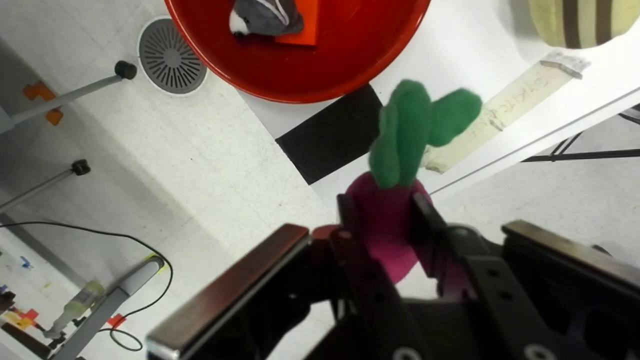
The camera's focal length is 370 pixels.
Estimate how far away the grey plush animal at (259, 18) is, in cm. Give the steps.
Actual span ≈ 4.6 cm
Opposite edges: (229, 18), (302, 18)
Apparent span = 302 - 229 = 73 px
Distance from the camera = focal length * actual span / apparent span = 370 * 4.6 / 73 = 23.3 cm
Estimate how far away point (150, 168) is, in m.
1.41
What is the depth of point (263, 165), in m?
1.31
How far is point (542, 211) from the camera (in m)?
1.17
